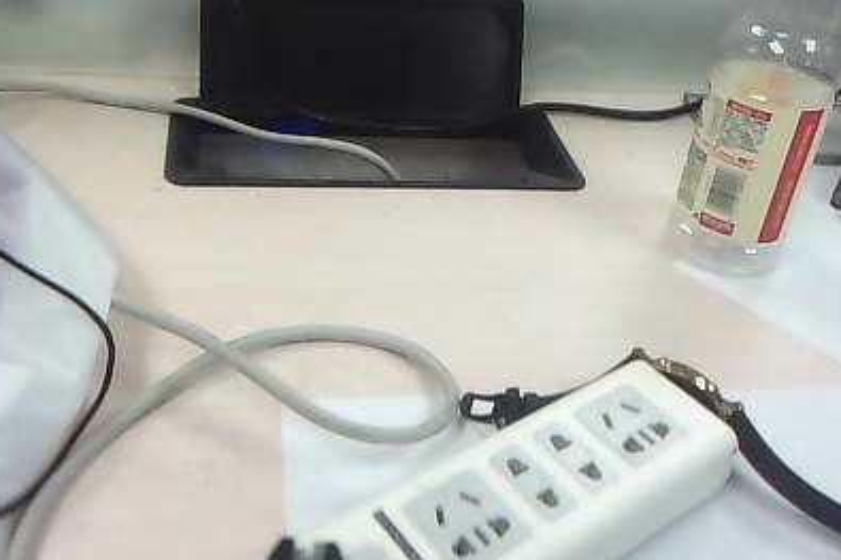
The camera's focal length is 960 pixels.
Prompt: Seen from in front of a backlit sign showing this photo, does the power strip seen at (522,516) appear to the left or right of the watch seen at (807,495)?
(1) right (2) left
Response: 2

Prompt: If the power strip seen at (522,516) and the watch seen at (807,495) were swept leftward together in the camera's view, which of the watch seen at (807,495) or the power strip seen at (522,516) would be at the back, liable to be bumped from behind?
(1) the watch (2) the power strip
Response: 1

